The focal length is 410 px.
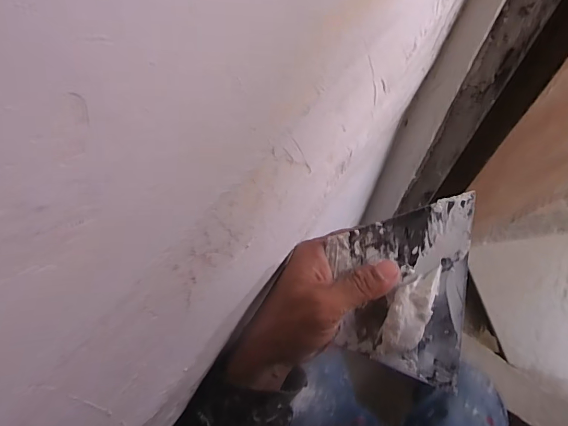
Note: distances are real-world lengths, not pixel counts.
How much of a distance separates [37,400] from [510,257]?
1.171 m

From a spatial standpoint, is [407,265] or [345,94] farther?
[407,265]

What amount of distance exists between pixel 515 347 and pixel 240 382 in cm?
88.4

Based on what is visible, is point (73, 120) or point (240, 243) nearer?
point (73, 120)

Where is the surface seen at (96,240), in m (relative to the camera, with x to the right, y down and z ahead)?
(-0.047, 0.007, 0.102)

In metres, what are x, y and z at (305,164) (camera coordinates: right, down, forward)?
(0.011, -0.025, 0.212)

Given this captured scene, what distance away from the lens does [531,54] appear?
1.528 feet

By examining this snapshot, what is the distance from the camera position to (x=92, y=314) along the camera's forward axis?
0.117m

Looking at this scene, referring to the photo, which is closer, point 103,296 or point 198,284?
point 103,296

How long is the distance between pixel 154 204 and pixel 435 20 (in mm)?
234

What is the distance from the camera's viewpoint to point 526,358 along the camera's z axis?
94.3 centimetres

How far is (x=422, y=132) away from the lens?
460 millimetres

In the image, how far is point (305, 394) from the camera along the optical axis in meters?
0.745

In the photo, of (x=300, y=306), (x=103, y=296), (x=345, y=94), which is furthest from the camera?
(x=300, y=306)

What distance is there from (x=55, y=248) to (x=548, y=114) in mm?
620

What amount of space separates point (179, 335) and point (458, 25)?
0.330m

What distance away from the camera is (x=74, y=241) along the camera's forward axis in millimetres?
96

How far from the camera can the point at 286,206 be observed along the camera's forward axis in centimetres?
22.3

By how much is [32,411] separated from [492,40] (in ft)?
1.359

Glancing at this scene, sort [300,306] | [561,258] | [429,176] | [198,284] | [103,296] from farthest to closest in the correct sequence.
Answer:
1. [561,258]
2. [429,176]
3. [300,306]
4. [198,284]
5. [103,296]

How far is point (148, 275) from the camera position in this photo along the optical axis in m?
0.132

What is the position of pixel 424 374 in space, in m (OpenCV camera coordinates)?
(0.104, 0.119, 0.300)

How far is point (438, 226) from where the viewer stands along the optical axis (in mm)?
289
